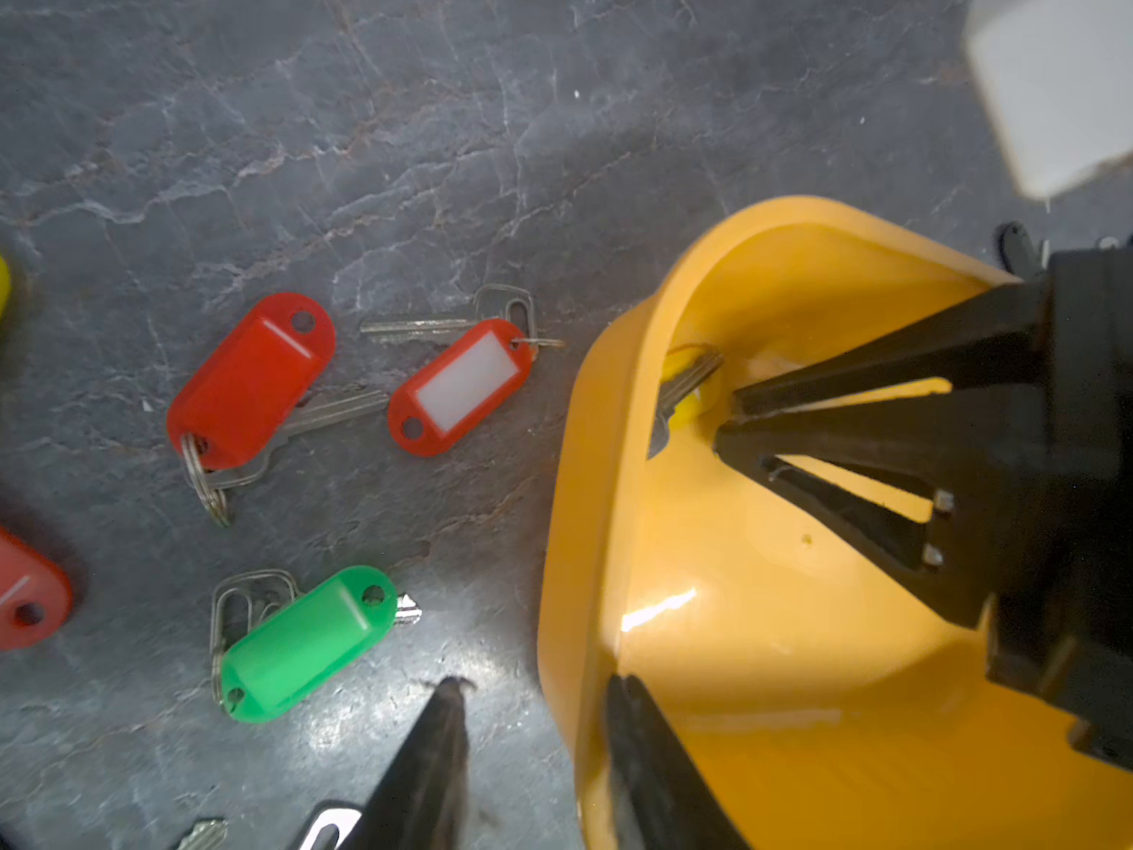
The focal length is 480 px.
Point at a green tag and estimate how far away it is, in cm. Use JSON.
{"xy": [336, 621], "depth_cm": 13.2}
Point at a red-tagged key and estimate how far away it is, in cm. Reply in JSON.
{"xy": [241, 393], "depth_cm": 12.4}
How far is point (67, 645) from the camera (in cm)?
11.6
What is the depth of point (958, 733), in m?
0.20
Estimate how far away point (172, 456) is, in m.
0.12
